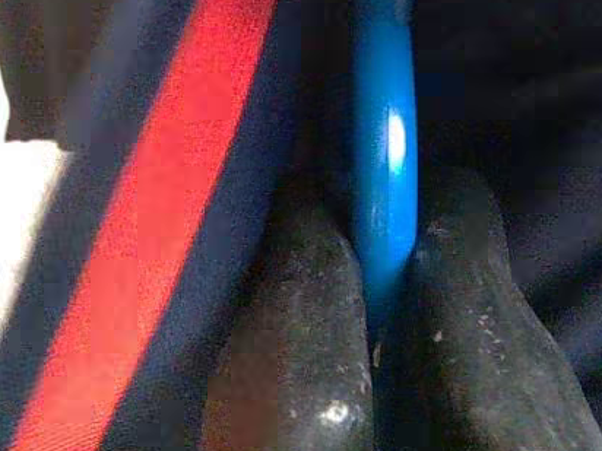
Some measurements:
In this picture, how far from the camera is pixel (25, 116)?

35.1 inches

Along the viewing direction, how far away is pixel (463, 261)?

2.6 inches

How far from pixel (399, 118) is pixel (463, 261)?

0.8 inches

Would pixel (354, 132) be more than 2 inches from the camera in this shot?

yes

